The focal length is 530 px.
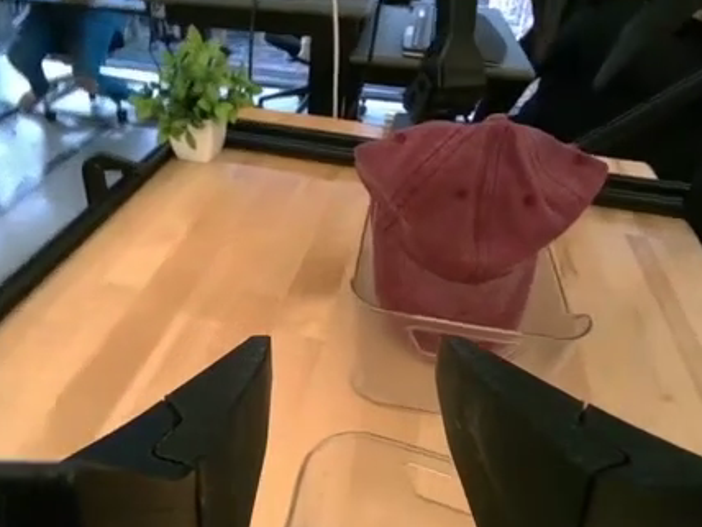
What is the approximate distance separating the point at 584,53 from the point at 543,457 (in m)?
1.402

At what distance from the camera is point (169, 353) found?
458 mm

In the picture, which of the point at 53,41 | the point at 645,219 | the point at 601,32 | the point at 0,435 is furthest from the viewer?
the point at 53,41

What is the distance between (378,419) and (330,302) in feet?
0.485

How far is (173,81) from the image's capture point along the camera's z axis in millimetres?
683

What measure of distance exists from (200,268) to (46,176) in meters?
2.213

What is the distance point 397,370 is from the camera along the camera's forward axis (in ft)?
1.474

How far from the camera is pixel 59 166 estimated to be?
242.5 cm

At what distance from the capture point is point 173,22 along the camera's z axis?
3.493ft

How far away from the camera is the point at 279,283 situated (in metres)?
0.563

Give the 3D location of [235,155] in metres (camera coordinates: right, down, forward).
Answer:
(-0.180, -0.167, 0.807)

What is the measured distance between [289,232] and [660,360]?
1.337ft

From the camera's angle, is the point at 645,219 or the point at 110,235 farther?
the point at 645,219

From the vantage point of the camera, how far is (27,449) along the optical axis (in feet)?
1.183

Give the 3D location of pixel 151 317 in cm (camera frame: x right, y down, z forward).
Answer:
(-19.2, 5.2, 49.2)

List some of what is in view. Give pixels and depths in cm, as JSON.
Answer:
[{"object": "small potted plant", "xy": [197, 89], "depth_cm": 68.3}]

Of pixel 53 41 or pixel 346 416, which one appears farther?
pixel 53 41

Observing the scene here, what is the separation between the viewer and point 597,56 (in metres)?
1.243
